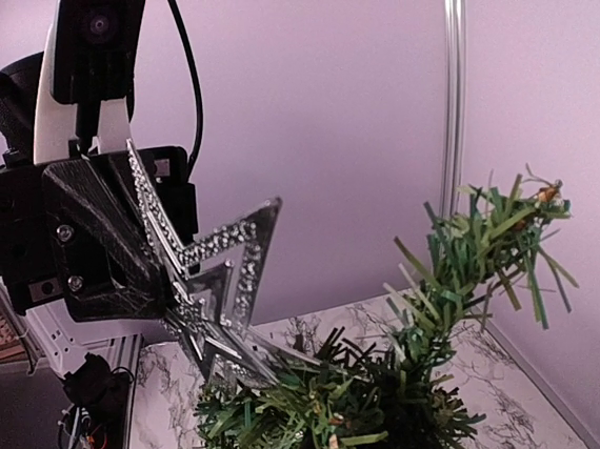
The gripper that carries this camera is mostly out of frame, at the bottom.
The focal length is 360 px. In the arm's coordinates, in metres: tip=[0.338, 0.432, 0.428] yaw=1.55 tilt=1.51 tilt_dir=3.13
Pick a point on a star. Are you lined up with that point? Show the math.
Star: pixel (208, 314)
Going straight down, the gripper lands at: (331, 433)
Offset right in the picture: about -0.027 m
Offset up in the picture: about 0.008 m
Picture right, in the arm's axes = (cos(yaw), sin(yaw)) = (cos(1.55), sin(1.55)) = (0.021, 1.000)
Picture up, in the arm's axes = (-sin(yaw), cos(yaw)) = (-1.000, 0.021)
Move = offset right * picture right + offset up * picture up = -0.027 * (0.021, 1.000) + 0.008 * (-1.000, 0.021) = (-0.009, -0.027) m
Target = tip + move = (0.338, 0.432) + (-0.009, -0.027) = (0.329, 0.405) m
Length of the move = sqrt((-0.009)^2 + (-0.027)^2) = 0.028 m
Lined up (within 0.02 m)? 0.028 >= 0.02, so no
